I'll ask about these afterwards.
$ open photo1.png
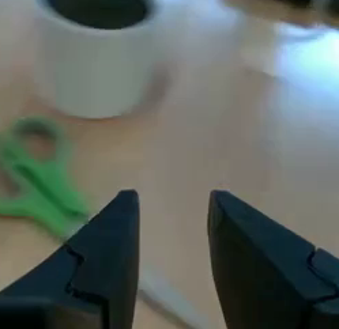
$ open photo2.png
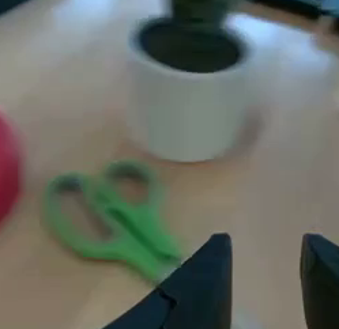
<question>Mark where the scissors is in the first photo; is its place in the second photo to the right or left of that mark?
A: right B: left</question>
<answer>A</answer>
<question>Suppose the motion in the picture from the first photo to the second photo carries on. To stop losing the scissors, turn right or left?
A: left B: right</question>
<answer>B</answer>
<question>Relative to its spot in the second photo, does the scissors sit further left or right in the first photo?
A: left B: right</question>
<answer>A</answer>
